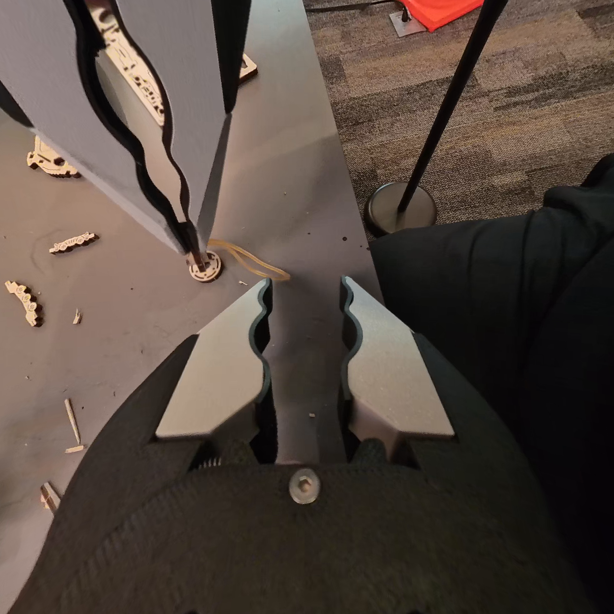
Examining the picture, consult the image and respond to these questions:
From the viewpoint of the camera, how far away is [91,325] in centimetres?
16.4

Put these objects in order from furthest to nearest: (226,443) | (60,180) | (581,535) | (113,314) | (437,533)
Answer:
(60,180) → (113,314) → (581,535) → (226,443) → (437,533)

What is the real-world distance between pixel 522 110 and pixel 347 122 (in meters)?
0.67

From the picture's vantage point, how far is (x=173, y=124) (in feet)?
0.29

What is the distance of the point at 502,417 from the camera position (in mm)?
146

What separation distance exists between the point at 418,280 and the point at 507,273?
5.4 cm

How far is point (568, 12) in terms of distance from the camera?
109.4 cm

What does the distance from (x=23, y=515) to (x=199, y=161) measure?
0.21 metres

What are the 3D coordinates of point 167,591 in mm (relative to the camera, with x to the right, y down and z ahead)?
(-20, 42, 38)

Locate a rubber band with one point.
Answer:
[252,264]

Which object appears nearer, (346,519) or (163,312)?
(346,519)

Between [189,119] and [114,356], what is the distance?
0.463 feet

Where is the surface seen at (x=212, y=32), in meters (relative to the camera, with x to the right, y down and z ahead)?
(-0.029, -0.083, 0.078)

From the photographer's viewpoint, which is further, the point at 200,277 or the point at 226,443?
the point at 200,277

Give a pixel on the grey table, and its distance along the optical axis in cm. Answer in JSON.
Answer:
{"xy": [132, 332], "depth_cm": 16.1}

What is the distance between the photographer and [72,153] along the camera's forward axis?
85mm

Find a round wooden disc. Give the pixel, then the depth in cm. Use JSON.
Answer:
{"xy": [209, 272], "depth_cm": 16.4}

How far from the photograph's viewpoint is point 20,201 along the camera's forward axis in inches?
7.66

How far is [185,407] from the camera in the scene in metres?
0.07

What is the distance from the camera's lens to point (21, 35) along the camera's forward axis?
6.6cm
